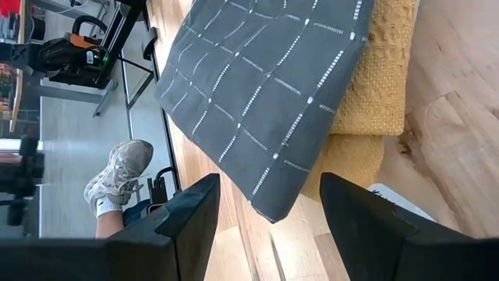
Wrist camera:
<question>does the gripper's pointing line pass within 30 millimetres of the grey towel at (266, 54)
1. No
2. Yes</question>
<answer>1. No</answer>
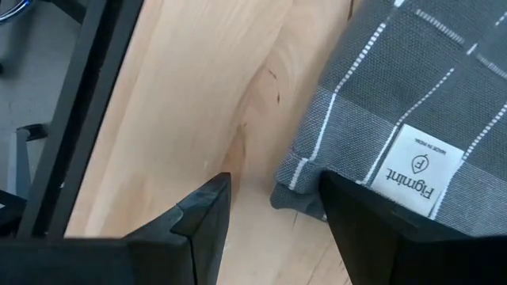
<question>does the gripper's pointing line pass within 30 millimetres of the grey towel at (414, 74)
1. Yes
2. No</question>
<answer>2. No</answer>
